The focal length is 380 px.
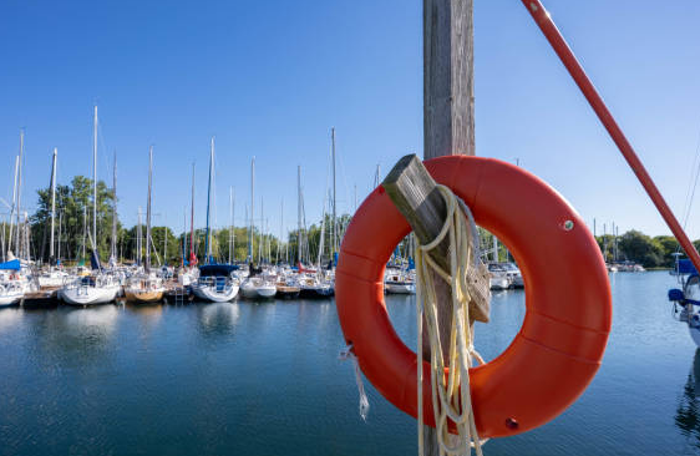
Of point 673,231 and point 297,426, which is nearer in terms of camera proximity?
point 673,231

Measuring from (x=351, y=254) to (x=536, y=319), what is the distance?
66 cm

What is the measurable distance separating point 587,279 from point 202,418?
6.91m

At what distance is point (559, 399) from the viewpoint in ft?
4.01

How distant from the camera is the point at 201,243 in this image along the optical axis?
4561 cm

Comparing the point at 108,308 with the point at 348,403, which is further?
the point at 108,308

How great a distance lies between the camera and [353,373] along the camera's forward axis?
8.99m

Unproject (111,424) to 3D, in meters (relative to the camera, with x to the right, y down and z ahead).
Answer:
(-3.98, 3.27, 6.17)

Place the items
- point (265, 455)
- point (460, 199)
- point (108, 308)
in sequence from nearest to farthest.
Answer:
point (460, 199) → point (265, 455) → point (108, 308)

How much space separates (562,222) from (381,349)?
0.75m

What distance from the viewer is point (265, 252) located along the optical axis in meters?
45.6

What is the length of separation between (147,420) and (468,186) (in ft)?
23.6

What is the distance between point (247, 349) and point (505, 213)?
1087cm

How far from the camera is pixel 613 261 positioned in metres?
68.1

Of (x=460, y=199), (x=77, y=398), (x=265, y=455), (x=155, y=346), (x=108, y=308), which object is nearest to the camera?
(x=460, y=199)

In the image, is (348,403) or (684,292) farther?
(684,292)

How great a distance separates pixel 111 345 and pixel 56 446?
19.5ft

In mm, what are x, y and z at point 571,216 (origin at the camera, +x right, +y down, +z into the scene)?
(705, -37, 1235)

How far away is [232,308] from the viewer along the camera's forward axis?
1739cm

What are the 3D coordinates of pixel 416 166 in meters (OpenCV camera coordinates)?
(0.20, -0.18, 1.13)

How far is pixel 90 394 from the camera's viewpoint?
741 centimetres

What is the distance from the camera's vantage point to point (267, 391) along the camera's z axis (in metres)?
7.70

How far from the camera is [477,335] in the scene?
41.3 ft
